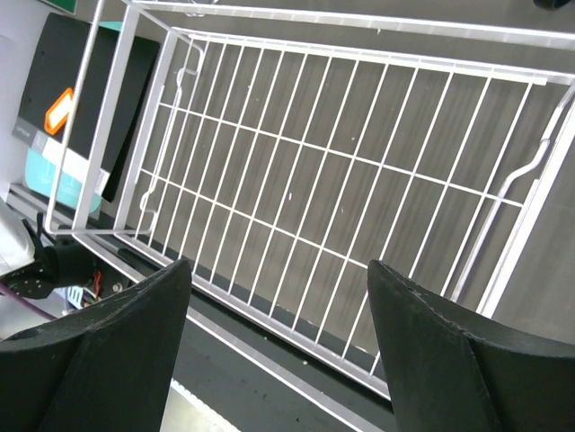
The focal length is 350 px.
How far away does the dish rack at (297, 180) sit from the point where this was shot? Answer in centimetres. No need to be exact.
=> Approximately 38 cm.
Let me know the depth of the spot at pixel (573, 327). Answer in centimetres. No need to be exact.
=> The depth is 26 cm.
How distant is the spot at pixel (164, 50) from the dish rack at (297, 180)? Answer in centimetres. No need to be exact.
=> Around 23 cm, point to point.
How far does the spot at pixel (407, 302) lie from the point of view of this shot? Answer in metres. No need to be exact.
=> 0.10 m from the camera.
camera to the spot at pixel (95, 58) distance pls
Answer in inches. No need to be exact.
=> About 22 in from the camera.
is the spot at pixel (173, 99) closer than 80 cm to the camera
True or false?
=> true
